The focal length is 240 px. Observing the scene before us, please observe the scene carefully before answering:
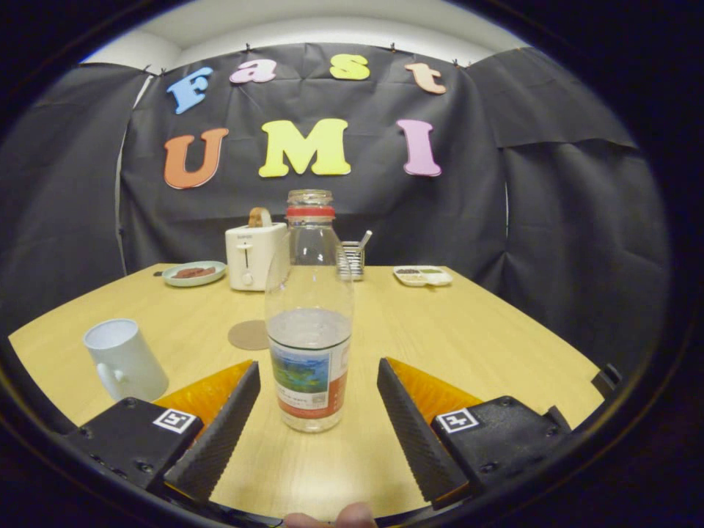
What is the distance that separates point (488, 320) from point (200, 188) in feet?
3.476

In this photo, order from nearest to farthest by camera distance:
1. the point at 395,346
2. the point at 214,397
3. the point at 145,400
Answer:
the point at 214,397, the point at 145,400, the point at 395,346

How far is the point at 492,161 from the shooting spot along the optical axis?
83.2 cm

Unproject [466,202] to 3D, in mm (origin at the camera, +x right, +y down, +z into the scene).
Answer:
(461, -279, 857)

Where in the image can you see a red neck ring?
(311, 213)

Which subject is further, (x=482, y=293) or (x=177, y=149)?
(x=177, y=149)

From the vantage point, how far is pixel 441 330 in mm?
374

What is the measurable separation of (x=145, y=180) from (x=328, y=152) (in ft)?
2.847

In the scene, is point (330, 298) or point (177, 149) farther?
point (177, 149)

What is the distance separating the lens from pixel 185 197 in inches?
30.81

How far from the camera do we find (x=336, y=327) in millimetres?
147

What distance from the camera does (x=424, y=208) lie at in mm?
852

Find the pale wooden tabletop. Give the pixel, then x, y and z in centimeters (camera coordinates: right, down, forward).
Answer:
(474, 331), at (21.8, 12.9, 36.8)

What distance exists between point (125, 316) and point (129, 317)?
2.0cm

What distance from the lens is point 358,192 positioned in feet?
2.701

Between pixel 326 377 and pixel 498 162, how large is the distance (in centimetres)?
114.2

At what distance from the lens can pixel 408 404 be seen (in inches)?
3.58

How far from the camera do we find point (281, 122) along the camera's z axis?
0.774m

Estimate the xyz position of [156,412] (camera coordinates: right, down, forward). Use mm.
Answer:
(-73, 67, 51)

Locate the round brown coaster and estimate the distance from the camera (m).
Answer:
[247, 335], 0.322 m

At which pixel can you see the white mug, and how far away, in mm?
(125, 358), 135 mm
